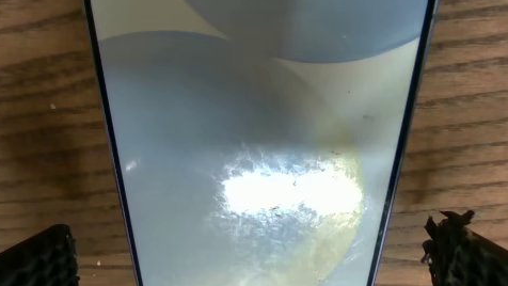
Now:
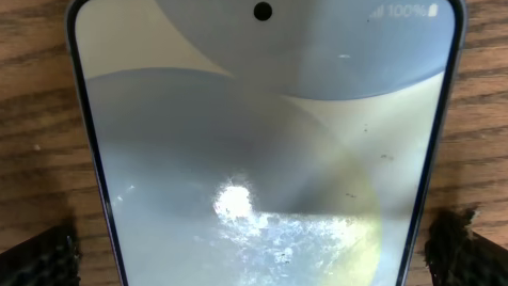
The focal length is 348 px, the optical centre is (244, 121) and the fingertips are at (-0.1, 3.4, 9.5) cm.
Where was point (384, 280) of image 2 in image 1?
[366, 234]
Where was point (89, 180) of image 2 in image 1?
[99, 138]
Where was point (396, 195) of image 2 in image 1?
[377, 153]
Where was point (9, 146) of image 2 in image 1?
[27, 105]
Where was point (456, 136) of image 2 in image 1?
[434, 102]
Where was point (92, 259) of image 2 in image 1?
[99, 214]
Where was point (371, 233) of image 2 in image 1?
[354, 189]
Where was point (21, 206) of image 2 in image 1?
[37, 162]
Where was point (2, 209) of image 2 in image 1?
[20, 165]
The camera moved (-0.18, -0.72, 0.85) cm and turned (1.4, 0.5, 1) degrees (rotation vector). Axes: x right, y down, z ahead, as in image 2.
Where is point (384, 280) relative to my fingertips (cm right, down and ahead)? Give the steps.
In image 1: (366, 234)
Lens distortion: small
With the camera's turn undone = (366, 234) rotated by (-1.4, -0.5, -1) degrees = (366, 241)
Shift in y = 241 − 280 = -39 px
Pixels from centre = 241 − 121 = 120 px
Depth = (focal length × move down − pixels from centre × move ahead) ÷ shift = (348 × (-0.72) − 120 × 0.85) ÷ (-39) = (-250.56 − 102) ÷ (-39) = -352.56 ÷ (-39) = 9.0 cm
Right of the camera = (x − centre x) × depth ÷ focal length = (384 − 244) × 9.0 ÷ 348 = 3.6 cm
Down from the camera = (y − centre y) × depth ÷ focal length = (280 − 121) × 9.0 ÷ 348 = 4.1 cm
From the fingertips = (right, down, depth) − fingertips = (3.6, 4.1, 9.0) − (-0.1, 3.4, 9.5) = (3.7, 0.7, -0.5) cm
Between the fingers? maybe
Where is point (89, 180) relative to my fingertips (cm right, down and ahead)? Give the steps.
In image 1: (99, 138)
Lens distortion: small
With the camera's turn undone = (99, 138) rotated by (-1.4, -0.5, -1) degrees = (96, 149)
Shift in y = 149 − 180 = -31 px
Pixels from centre = 149 − 121 = 28 px
Depth = (focal length × move down − pixels from centre × move ahead) ÷ shift = (348 × (-0.72) − 28 × 0.85) ÷ (-31) = (-250.56 − 23.8) ÷ (-31) = -274.36 ÷ (-31) = 8.9 cm
Right of the camera = (x − centre x) × depth ÷ focal length = (89 − 244) × 8.9 ÷ 348 = -4.0 cm
Down from the camera = (y − centre y) × depth ÷ focal length = (180 − 121) × 8.9 ÷ 348 = 1.5 cm
From the fingertips = (right, down, depth) − fingertips = (-4.0, 1.5, 8.9) − (-0.1, 3.4, 9.5) = (-3.9, -1.9, -0.6) cm
Between the fingers? no
